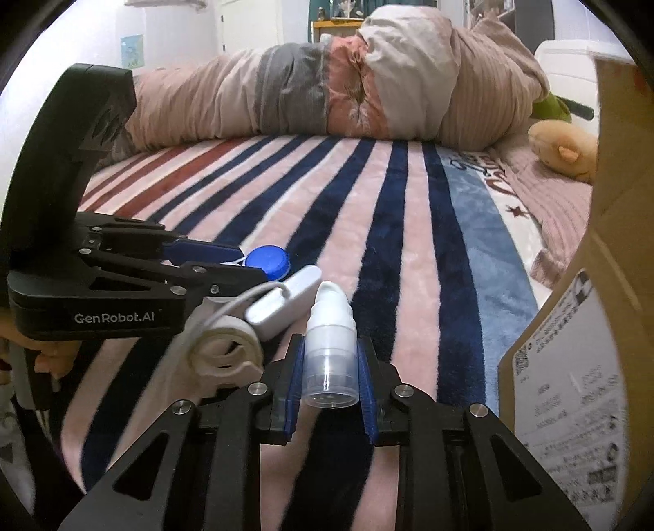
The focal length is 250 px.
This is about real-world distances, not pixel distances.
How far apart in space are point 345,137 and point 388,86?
0.15 meters

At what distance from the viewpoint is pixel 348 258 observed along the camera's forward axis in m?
0.20

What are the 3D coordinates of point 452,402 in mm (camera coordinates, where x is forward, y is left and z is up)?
(118, -72, -70)

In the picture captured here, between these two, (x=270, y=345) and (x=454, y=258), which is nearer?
(x=270, y=345)

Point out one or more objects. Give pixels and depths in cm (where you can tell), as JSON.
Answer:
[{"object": "small white pump bottle", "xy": [330, 347], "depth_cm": 10.5}, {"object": "rolled duvet", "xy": [327, 90], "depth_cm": 39.4}, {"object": "coiled cable", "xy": [225, 351]}]

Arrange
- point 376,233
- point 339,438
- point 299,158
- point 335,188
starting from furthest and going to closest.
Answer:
point 299,158, point 335,188, point 376,233, point 339,438

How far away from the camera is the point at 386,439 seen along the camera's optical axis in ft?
0.21

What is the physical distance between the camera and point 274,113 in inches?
17.16

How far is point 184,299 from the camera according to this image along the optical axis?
0.09 metres

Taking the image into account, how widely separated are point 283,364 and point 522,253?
0.25m

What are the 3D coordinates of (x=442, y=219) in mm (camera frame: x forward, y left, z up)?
(244, -124, 63)

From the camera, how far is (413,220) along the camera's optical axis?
9.51 inches

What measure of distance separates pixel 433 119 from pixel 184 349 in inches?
21.34

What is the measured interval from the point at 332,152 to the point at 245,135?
0.25 meters

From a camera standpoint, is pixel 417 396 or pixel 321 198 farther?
pixel 321 198

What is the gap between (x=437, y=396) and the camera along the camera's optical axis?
0.12m

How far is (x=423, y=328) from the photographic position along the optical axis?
154mm

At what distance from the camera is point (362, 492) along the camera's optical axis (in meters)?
0.09
